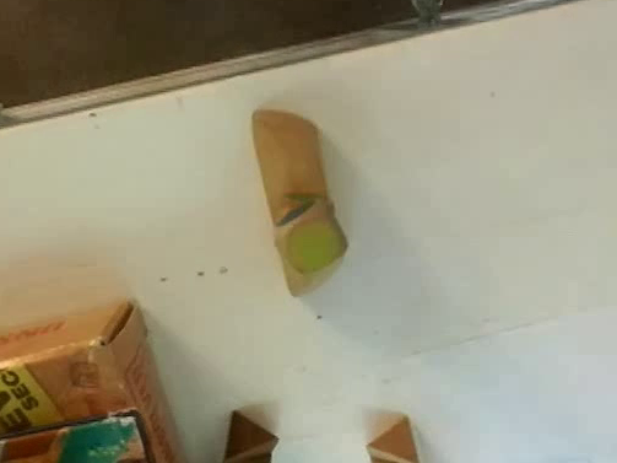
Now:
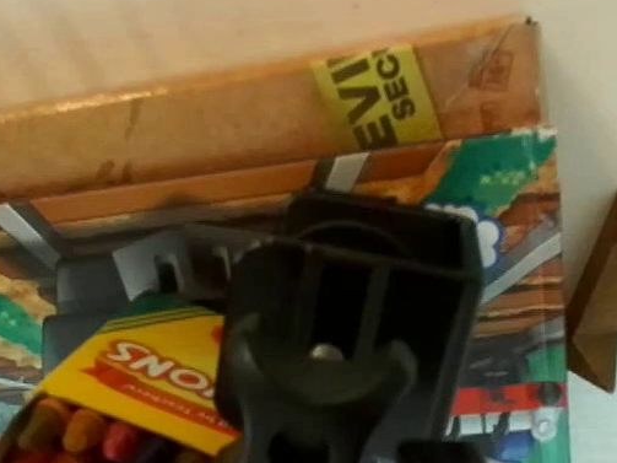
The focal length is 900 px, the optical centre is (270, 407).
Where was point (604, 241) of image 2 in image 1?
[228, 449]
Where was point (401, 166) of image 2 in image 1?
[31, 448]
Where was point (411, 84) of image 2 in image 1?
[30, 387]
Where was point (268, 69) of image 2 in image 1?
out of view
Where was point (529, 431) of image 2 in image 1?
out of view
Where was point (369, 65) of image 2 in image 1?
out of view
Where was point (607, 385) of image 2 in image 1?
out of view
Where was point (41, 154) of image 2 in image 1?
out of view
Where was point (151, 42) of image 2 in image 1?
out of view
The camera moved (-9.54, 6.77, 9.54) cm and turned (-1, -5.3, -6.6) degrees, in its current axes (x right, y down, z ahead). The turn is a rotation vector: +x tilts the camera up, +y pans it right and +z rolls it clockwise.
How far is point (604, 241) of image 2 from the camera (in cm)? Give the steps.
Match in image 1: (228, 449)
Lens distortion: small
Corrected for the turn = (228, 449) rotated by (1, 5.3, 6.6) degrees = (307, 433)
Disparity in x = 307 - 604 = -297 px
Pixels from centre = 307 - 270 = 37 px
Depth = (focal length * move right - pixels from centre * move ahead) / disparity = (900 * (-9.54) - 37 * 9.54) / (-297) = (-8586 - 352.98) / (-297) = -8938.98 / (-297) = 30.1 cm
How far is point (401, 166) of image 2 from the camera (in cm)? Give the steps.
Match in image 1: (31, 448)
Lens distortion: small
Corrected for the turn = (31, 448) rotated by (1, 5.3, 6.6) degrees = (116, 409)
Disparity in x = 116 - 401 = -285 px
Pixels from centre = 116 - 270 = -154 px
Depth = (focal length * move right - pixels from centre * move ahead) / disparity = (900 * (-9.54) - (-154) * 9.54) / (-285) = (-8586 - (-1469.16)) / (-285) = -7116.84 / (-285) = 25.0 cm
